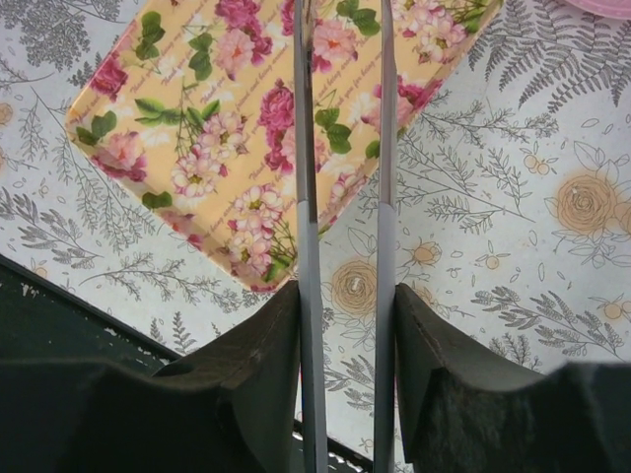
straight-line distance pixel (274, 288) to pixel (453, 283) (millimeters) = 129
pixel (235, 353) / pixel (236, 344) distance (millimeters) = 6
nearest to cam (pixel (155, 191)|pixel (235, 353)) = pixel (235, 353)
